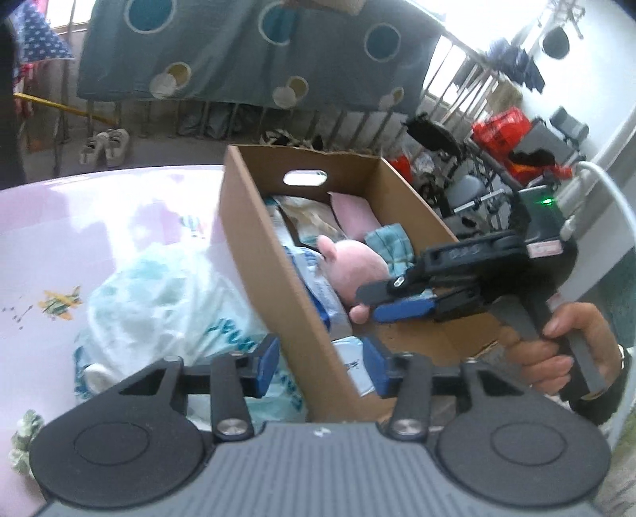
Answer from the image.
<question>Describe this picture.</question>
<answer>A gripper's camera looks over a pale pink printed tabletop with a bunched plastic bag and an open cardboard box of soft items and packets, while a hand holds a second black gripper over the box.</answer>
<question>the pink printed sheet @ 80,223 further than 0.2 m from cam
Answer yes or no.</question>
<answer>Yes</answer>
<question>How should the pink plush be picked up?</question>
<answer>Squeeze gently around its soft body.</answer>
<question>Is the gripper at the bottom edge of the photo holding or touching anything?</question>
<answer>No, its blue-tipped jaws are open with nothing gripped between them.</answer>
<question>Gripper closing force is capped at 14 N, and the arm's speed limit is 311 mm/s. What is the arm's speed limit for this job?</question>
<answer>The arm's speed limit is 311 mm/s.</answer>
